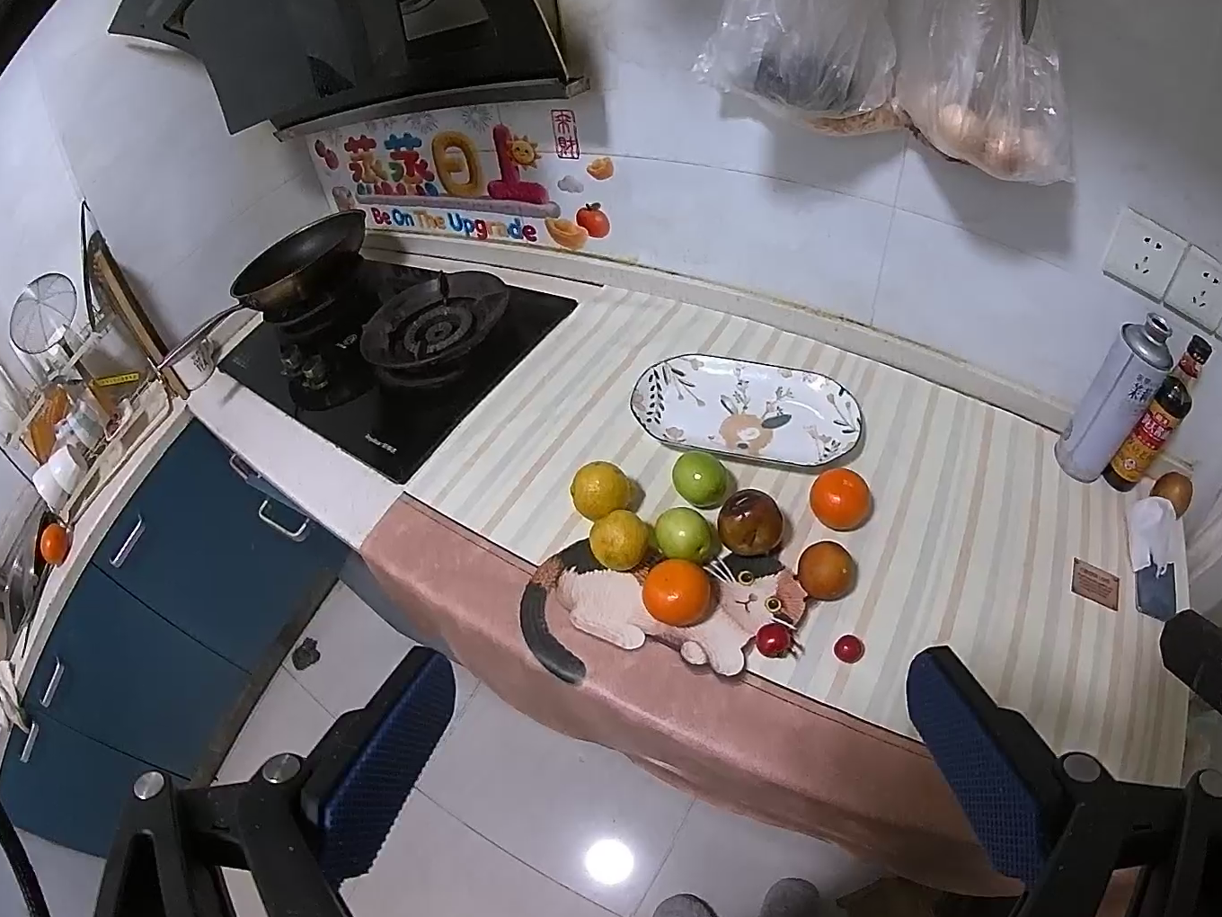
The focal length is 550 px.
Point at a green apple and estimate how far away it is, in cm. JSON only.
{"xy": [701, 478], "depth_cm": 56.6}
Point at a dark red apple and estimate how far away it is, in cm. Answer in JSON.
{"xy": [750, 521], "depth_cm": 52.2}
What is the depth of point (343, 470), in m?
0.651
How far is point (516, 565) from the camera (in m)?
0.564
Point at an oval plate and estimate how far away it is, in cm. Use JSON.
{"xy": [831, 440], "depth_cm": 63.3}
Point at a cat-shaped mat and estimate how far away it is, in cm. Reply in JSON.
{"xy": [604, 598], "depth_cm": 53.8}
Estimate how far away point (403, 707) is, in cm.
8.8
